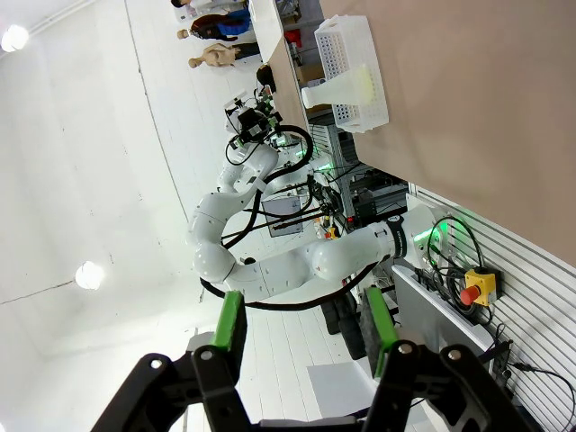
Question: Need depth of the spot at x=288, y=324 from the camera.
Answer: Close to 3.744m.

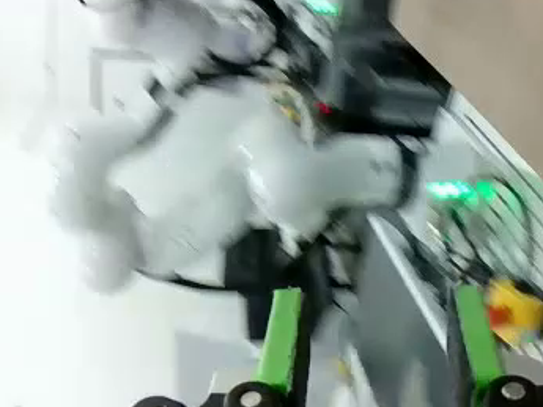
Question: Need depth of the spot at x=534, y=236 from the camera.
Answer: Close to 0.795m.

